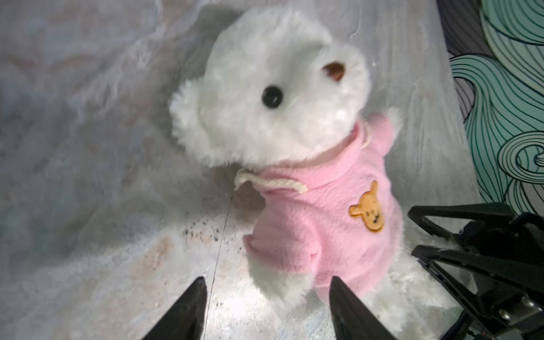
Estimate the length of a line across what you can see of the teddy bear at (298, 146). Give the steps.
Physical size ≈ 21.9 cm
Endpoints: (231, 25), (375, 285)
Size in pixels = sqrt((375 - 231)^2 + (285 - 25)^2) = 297 px
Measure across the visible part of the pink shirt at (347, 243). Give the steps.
Physical size ≈ 10.6 cm
Endpoints: (308, 167), (370, 288)
Size in pixels = sqrt((370 - 308)^2 + (288 - 167)^2) = 136 px
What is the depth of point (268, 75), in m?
0.13
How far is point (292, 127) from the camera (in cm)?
12.1
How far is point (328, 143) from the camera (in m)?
0.13
